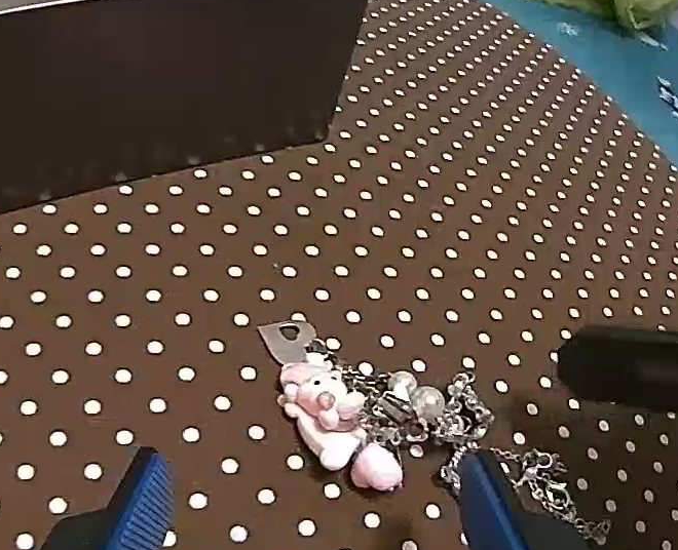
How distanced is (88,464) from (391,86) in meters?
0.207

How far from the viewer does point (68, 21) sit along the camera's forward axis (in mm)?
141

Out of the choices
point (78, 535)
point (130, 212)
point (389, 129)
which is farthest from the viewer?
point (389, 129)

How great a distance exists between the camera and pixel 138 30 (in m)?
0.156

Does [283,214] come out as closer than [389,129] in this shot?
Yes

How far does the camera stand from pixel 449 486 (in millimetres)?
155

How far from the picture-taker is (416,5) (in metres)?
0.345

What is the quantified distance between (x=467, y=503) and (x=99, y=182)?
14.7cm

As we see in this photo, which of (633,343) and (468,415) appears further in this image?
(468,415)

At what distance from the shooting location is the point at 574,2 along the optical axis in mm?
1230

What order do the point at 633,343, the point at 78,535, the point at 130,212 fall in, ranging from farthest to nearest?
the point at 130,212 > the point at 633,343 > the point at 78,535

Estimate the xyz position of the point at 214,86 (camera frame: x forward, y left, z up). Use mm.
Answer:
(187, 38, 59)

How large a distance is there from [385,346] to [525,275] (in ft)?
0.218

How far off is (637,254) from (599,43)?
111.3cm

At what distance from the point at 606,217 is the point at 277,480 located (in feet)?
0.604

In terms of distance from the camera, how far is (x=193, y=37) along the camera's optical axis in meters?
0.168

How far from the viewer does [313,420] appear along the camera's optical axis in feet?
0.495

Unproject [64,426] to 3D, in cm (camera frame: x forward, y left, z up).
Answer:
(13.9, 6.6, -3.6)

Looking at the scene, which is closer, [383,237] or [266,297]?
[266,297]

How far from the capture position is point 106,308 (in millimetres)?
164

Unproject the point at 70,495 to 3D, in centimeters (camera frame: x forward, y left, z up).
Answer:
(12.8, 6.1, -5.0)

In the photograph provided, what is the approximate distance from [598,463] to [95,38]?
18.6 cm

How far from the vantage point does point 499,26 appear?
1.170ft
